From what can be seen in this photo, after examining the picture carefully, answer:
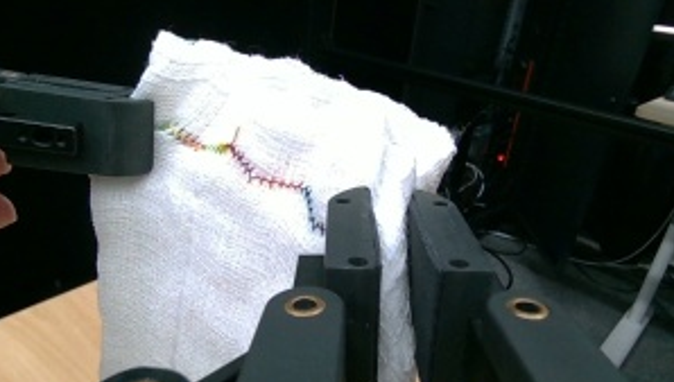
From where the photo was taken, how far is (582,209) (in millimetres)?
1478

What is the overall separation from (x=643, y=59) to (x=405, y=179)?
58.14 inches

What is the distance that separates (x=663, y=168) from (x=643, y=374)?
756mm

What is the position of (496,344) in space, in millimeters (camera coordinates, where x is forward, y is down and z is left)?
(65, 21, -22)

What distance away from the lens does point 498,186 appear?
2.012 metres

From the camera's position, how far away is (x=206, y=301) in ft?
0.490

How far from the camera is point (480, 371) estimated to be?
7.3 centimetres

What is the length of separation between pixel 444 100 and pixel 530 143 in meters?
0.627

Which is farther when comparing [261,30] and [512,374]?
[261,30]

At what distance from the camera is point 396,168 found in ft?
0.374

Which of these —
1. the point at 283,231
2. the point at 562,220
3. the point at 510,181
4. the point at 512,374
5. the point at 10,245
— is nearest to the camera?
the point at 512,374

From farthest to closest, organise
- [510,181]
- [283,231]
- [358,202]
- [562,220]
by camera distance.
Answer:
[510,181], [562,220], [283,231], [358,202]

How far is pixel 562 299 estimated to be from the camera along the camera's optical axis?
5.454ft

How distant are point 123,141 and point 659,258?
1654mm

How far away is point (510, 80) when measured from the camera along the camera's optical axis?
196.3 cm

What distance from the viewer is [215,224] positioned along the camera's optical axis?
14.8cm

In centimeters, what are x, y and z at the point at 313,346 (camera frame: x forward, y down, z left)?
(6.0, 1.9, 0.3)

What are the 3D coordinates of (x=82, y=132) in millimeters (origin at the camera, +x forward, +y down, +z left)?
(148, -17, 75)

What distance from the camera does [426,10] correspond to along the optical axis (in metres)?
1.415

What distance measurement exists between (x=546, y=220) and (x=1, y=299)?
1650 millimetres

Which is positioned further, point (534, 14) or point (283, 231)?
point (534, 14)

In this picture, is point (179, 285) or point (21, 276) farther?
point (21, 276)

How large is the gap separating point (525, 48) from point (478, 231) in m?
0.733
